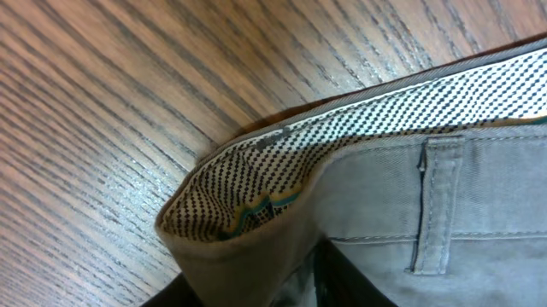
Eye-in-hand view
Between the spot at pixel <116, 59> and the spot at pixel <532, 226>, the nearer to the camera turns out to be the spot at pixel <116, 59>.
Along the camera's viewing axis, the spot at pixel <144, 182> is 89 mm out.
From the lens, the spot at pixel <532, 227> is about 97 mm away.
